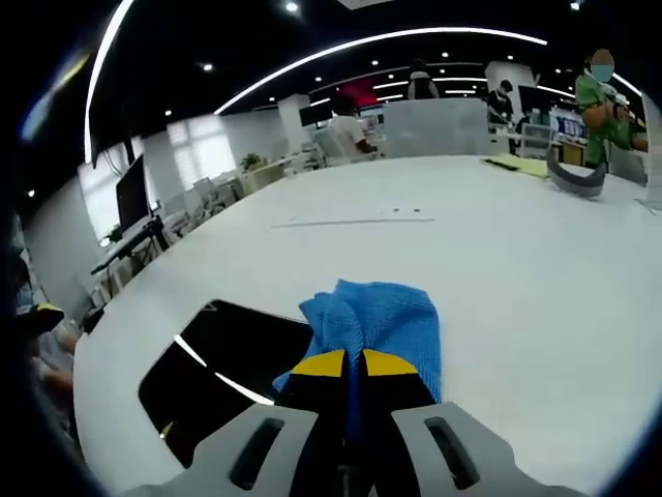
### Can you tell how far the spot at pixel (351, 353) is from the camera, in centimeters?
10.7 cm.

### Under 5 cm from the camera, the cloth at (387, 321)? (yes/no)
No.

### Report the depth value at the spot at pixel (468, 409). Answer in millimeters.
81 mm.

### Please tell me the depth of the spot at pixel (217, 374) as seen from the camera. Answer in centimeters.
13.2 cm.

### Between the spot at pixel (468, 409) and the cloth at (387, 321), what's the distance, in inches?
2.9 in.

